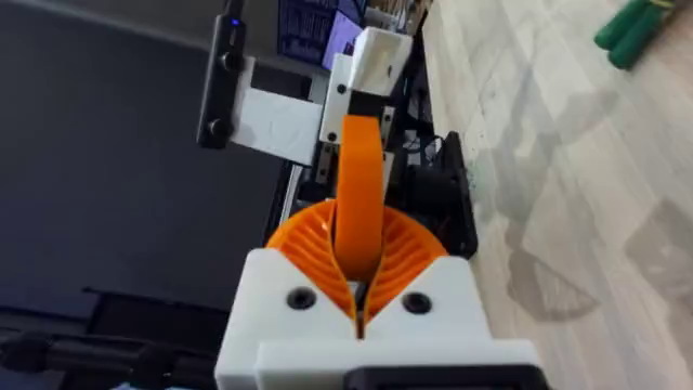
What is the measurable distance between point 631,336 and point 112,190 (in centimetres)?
209.0

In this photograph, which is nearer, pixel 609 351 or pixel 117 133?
pixel 609 351

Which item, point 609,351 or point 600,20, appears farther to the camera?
point 600,20

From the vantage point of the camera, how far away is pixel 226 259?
1.890 meters

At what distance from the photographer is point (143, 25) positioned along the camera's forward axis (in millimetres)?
2375

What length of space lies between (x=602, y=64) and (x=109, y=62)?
2.516 metres

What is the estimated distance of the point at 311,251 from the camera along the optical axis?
0.454 ft

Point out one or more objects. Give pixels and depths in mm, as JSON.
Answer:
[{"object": "wedge", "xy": [357, 185], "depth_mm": 142}]

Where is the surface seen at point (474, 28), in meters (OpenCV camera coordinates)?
(0.176, -0.229, 0.562)

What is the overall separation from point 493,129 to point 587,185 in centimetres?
16.6

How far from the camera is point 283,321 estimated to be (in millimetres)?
111

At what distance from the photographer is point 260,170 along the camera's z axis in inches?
84.23

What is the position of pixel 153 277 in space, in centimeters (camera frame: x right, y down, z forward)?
(-88.0, 39.5, 176.2)

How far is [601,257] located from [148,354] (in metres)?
0.347

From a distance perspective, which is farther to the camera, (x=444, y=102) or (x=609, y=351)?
(x=444, y=102)

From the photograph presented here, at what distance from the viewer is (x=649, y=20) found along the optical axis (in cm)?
25.1

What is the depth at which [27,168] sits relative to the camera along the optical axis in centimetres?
179.2

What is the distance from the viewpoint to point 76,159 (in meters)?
1.880
